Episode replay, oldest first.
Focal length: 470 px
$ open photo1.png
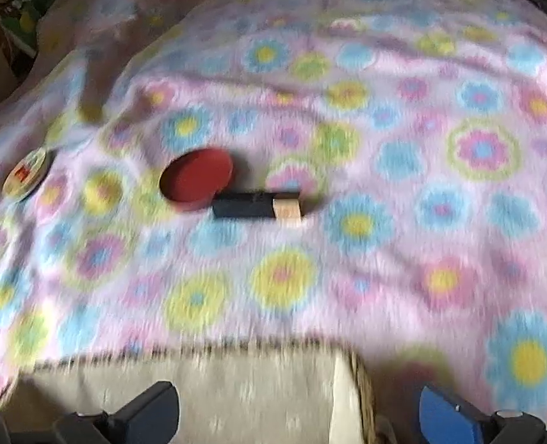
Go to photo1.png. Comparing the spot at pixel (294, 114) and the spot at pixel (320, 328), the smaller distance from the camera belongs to the spot at pixel (320, 328).
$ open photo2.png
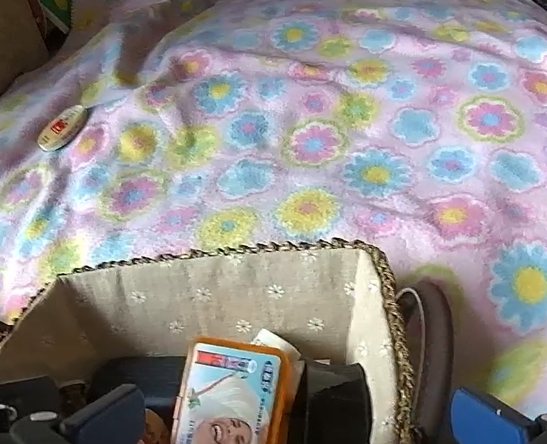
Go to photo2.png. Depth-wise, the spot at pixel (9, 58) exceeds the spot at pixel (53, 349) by 0.497 m.
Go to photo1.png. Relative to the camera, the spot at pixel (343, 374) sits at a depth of 0.225 m.
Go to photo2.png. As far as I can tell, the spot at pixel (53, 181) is 0.501 m from the camera.
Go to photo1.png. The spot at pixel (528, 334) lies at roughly 0.260 m from the camera.
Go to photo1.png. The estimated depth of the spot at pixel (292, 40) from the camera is 0.594 m.
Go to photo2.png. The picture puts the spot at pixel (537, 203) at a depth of 0.338 m.
